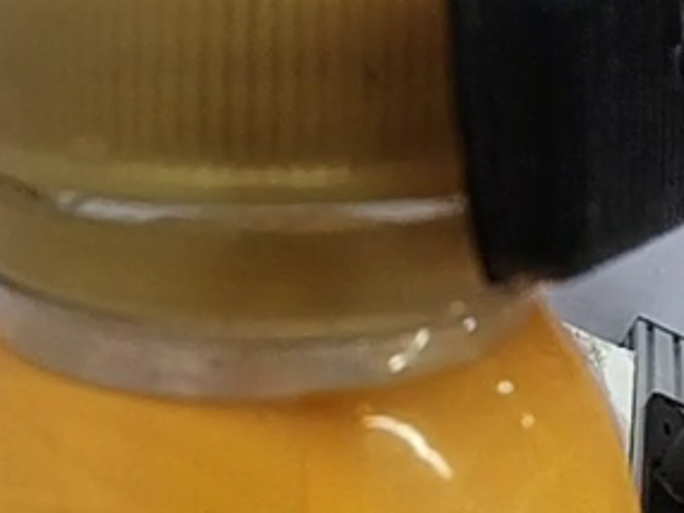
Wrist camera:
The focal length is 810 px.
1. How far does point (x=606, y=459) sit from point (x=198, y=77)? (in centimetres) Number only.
5.2
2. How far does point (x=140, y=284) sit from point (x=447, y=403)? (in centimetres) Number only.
2.6
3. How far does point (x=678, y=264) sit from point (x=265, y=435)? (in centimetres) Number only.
73.2
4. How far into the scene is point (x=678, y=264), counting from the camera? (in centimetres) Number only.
71.7
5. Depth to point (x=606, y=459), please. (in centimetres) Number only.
7.4
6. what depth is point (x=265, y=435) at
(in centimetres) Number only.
5.9
